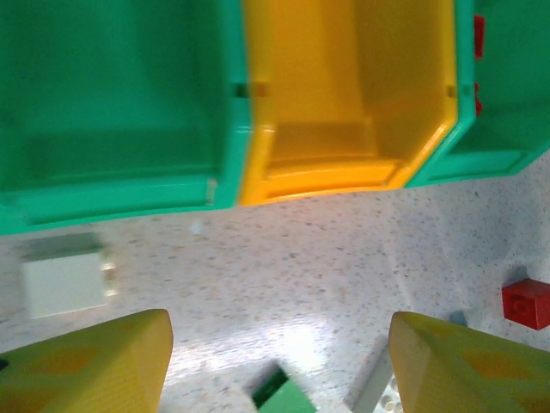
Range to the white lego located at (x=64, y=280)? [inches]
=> Close to 7.3 in.
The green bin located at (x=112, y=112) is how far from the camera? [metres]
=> The depth is 0.198 m.
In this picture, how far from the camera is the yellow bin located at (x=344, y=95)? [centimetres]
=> 24.8 cm or so.
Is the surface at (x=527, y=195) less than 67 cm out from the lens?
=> Yes
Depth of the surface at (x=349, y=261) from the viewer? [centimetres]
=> 26.5 cm, roughly.
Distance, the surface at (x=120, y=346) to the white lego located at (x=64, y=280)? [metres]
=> Around 0.144 m, point to point.
